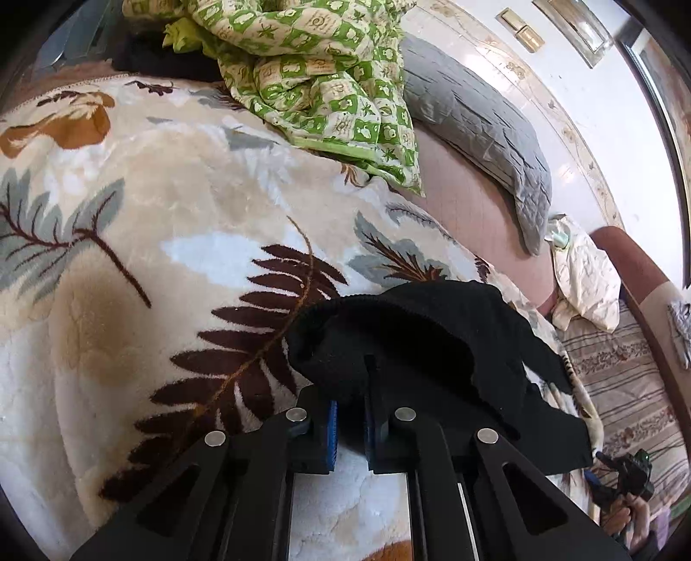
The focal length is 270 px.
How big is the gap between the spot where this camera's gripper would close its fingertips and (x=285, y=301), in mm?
47

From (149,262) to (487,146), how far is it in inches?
22.98

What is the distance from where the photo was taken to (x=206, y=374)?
0.093 m

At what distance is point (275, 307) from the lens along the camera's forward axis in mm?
136

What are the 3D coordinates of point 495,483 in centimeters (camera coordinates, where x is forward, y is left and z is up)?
(4.7, -3.7, -4.7)

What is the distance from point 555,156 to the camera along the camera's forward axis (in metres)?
0.636

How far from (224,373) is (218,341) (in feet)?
0.046

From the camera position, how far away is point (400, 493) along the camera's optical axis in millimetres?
107

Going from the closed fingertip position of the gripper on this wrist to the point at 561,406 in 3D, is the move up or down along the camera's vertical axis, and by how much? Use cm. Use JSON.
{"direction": "down", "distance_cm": 17.0}

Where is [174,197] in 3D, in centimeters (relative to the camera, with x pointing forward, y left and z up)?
(11.2, 8.9, 5.1)

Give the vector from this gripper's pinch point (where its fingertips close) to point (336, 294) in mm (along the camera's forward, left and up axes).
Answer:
(42, 6, 35)

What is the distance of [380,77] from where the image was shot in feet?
1.080

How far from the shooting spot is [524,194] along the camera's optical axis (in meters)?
0.484

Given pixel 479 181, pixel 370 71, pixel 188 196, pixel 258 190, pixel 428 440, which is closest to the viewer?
pixel 428 440

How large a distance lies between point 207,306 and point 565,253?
894 mm

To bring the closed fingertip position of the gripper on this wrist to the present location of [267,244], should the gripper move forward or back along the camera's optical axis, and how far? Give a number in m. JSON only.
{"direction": "forward", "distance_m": 0.028}

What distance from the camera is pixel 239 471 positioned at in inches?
2.49

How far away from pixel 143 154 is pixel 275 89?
0.988ft

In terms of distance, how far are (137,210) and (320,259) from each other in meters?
0.123

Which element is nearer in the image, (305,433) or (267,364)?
(305,433)

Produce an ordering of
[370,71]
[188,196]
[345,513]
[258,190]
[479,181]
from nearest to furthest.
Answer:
1. [345,513]
2. [188,196]
3. [258,190]
4. [370,71]
5. [479,181]

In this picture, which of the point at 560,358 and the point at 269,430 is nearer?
the point at 269,430

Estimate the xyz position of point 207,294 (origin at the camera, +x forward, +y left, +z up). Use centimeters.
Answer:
(11.2, 6.4, 0.0)

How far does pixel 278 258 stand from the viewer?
0.158 metres

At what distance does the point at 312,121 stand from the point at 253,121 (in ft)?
0.264

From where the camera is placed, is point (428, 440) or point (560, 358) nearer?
point (428, 440)

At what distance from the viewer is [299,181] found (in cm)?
22.8
